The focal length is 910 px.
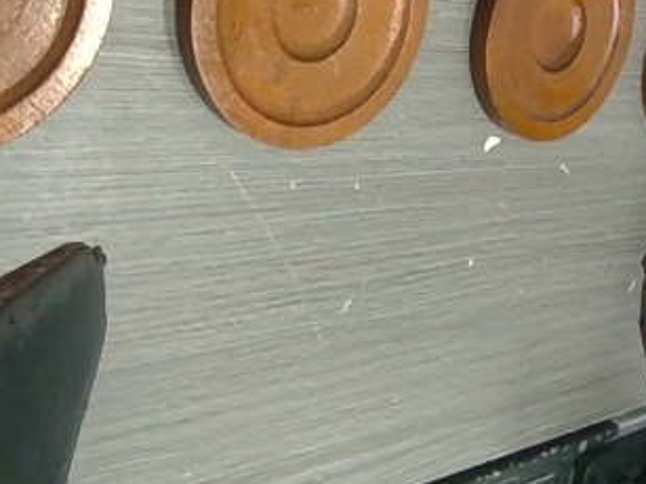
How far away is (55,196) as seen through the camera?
1.040ft

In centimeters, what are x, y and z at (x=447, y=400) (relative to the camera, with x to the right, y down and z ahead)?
(6.7, 8.4, 49.2)

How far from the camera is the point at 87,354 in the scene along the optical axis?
0.145 m

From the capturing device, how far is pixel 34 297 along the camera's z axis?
122mm

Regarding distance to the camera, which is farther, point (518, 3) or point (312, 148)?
point (518, 3)

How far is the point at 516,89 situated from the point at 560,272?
0.438 ft

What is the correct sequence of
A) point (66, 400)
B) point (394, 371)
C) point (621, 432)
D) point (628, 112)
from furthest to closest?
point (621, 432)
point (628, 112)
point (394, 371)
point (66, 400)

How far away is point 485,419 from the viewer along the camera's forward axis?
0.521 m

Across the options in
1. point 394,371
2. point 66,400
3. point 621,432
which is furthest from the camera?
point 621,432

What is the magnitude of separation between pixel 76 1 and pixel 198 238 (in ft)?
0.355

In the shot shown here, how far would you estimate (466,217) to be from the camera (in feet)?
1.473

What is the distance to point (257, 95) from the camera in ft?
1.114

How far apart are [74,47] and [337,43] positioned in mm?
108

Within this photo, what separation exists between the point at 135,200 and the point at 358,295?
128 mm

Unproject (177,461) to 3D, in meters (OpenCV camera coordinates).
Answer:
(-0.059, 0.090, 0.394)

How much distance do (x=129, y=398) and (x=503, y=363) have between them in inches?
9.00

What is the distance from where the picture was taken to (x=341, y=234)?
0.402m

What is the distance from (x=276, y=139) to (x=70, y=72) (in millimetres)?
86

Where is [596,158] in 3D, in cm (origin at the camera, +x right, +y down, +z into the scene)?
(15.3, -4.7, 49.7)

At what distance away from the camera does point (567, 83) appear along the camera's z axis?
17.52 inches

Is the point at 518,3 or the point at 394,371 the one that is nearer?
the point at 518,3

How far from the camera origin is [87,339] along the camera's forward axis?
0.472ft

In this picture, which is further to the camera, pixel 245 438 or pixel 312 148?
pixel 245 438
